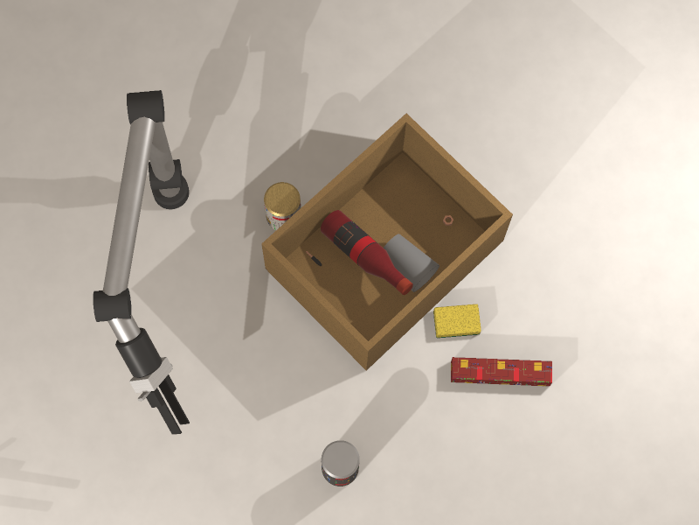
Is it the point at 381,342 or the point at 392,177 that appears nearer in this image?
the point at 381,342

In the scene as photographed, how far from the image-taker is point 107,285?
263.2 centimetres

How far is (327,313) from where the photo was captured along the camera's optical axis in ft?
9.258

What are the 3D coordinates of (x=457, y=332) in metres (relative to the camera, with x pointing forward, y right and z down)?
(2.932, 0.219, 0.143)

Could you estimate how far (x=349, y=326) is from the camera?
2785 millimetres

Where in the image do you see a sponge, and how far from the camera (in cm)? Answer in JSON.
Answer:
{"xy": [457, 320], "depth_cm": 293.9}

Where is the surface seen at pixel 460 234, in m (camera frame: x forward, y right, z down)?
(3.018, 0.231, -0.058)

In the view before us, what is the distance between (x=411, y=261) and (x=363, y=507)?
0.500 metres

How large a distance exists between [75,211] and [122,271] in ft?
1.466

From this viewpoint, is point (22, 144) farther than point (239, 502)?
Yes

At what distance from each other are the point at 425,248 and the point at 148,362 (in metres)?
0.663

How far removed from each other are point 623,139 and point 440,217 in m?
0.433

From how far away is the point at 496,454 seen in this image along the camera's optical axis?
288.7 cm

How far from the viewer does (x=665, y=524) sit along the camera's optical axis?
284.9 cm

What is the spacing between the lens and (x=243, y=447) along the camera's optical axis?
288.6 cm

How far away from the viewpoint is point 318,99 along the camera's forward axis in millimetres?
3108

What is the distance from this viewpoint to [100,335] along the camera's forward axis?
295.0 centimetres

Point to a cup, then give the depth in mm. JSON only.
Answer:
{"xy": [411, 262], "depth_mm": 2924}
